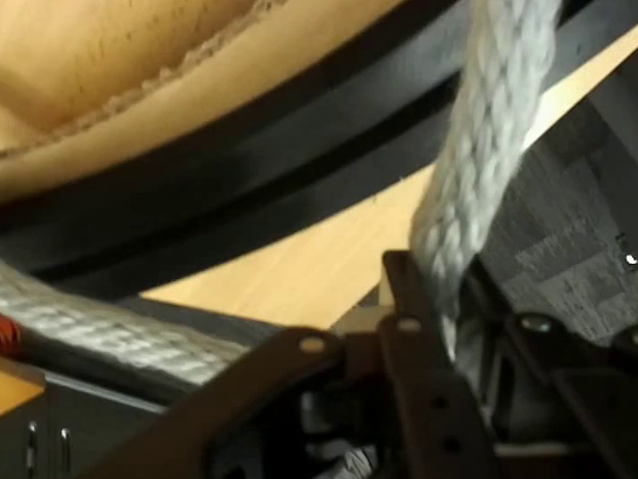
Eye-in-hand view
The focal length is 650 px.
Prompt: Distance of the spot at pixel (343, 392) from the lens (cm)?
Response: Roughly 11.9 centimetres from the viewpoint.

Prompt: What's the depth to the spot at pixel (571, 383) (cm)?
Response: Estimated at 9.8 centimetres.

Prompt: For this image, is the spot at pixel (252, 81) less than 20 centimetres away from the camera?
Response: Nope

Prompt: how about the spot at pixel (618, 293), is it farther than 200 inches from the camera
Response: Nope

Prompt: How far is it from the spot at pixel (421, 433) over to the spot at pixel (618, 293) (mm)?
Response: approx 2500 millimetres

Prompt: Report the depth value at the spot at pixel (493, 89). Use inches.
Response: The camera is 5.5 inches from the spot at pixel (493, 89).

